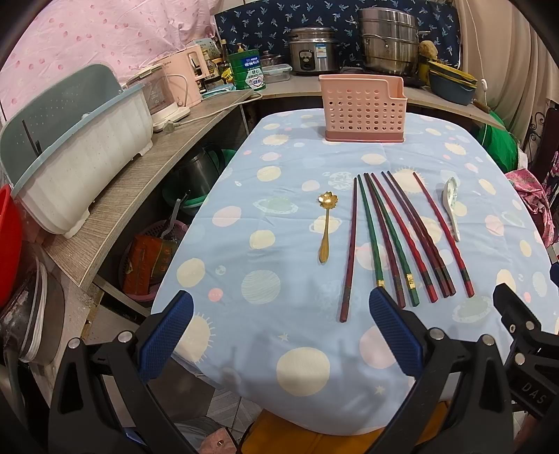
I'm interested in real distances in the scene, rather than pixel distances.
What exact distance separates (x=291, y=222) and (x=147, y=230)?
22.91 inches

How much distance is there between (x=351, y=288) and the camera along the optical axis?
0.228 meters

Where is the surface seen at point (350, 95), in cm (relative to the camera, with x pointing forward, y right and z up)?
(35.8, 14.4, 26.5)

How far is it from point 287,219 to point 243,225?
0.067m

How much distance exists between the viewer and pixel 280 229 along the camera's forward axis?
303 millimetres

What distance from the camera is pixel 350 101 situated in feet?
1.204

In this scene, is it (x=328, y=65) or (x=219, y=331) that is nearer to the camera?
(x=219, y=331)

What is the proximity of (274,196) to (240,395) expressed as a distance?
295 mm

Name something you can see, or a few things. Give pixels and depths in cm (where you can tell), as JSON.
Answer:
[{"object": "white ceramic spoon", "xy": [448, 195], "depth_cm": 27.3}, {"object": "grey-white dish rack", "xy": [80, 157]}, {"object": "blue patterned tablecloth", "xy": [279, 331], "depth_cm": 21.0}, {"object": "rice cooker", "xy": [312, 50], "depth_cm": 72.3}, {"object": "gold flower-bowl spoon", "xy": [326, 227], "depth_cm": 29.3}, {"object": "empty pink perforated utensil holder", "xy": [363, 108], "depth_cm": 37.2}]

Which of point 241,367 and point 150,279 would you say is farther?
point 150,279

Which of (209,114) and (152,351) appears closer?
(152,351)

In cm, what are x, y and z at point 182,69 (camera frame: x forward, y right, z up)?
(57.2, -35.6, 58.1)

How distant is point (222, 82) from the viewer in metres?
0.837

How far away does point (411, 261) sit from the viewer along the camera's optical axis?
0.761ft

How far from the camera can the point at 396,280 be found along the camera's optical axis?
21.7 cm

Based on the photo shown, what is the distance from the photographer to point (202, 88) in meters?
0.918

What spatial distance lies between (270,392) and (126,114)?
1.858 feet

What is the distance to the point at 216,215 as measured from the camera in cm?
34.8
